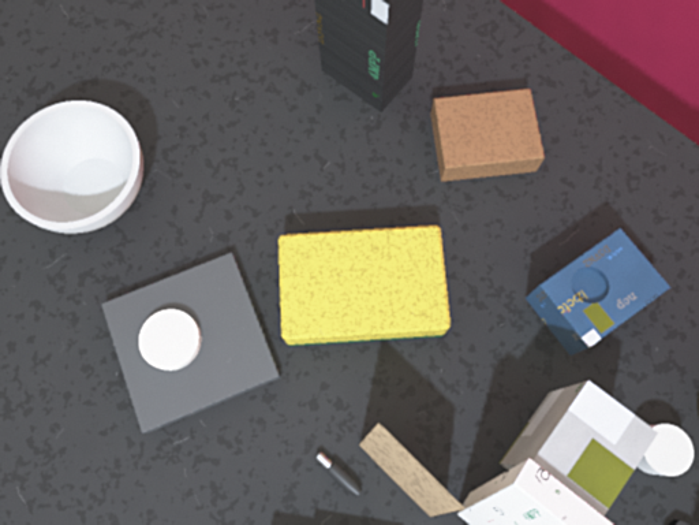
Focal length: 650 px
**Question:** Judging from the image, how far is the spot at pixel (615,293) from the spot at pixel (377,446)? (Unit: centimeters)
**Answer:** 17.1 cm

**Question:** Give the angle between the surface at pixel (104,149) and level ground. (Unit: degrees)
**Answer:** 44 degrees

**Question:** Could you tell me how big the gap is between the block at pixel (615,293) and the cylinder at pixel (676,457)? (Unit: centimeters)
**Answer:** 6.0 cm

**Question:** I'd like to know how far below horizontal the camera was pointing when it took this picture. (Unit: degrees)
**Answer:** 74 degrees

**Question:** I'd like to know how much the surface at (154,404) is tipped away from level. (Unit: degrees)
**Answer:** 0 degrees

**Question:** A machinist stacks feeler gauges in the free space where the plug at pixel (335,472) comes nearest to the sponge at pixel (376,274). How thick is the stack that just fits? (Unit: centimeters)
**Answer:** 6.8 cm

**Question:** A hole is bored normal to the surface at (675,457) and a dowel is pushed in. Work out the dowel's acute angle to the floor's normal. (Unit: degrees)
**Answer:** 0 degrees

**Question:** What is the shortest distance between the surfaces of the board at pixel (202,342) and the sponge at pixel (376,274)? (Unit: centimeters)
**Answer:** 1.2 cm

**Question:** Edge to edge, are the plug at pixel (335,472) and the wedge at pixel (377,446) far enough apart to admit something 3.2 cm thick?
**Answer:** No

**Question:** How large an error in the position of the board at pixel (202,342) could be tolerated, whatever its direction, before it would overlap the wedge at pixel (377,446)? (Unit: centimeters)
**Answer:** 6.6 cm

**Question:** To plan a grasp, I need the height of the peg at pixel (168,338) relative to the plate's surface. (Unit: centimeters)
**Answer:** 0.8 cm

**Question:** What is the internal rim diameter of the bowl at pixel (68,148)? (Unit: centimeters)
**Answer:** 8.1 cm

